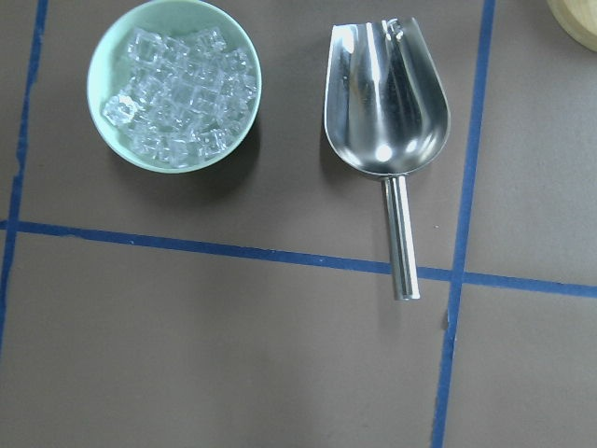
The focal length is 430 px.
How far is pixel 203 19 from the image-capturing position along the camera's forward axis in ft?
1.133

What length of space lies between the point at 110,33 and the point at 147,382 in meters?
0.293

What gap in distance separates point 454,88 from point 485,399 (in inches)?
10.70

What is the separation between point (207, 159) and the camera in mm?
341

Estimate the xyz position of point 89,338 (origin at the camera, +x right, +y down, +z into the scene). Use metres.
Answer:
(-0.189, 0.104, 0.387)

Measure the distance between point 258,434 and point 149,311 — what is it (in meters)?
0.145

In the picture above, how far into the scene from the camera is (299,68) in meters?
0.384

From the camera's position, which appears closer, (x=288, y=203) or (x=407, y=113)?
(x=407, y=113)

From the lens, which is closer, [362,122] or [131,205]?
[362,122]

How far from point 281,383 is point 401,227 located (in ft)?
0.571

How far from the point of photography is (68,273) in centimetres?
38.9

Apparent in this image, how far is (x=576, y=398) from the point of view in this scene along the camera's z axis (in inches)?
14.49

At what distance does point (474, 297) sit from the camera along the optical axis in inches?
14.69

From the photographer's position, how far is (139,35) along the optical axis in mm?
347

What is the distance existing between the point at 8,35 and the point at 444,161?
0.413m

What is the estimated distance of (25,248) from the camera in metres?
0.391

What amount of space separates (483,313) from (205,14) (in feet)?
1.108

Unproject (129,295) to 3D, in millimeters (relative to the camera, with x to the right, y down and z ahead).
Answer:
(-152, 65, 386)

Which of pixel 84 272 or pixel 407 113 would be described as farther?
pixel 84 272

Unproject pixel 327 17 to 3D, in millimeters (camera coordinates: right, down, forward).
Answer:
(25, -183, 384)

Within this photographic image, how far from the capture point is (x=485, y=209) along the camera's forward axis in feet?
1.228
